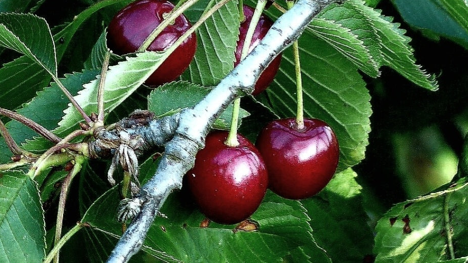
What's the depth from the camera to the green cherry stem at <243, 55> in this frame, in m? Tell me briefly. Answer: 0.221 meters.
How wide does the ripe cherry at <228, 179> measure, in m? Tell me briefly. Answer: It measures about 0.020 meters.
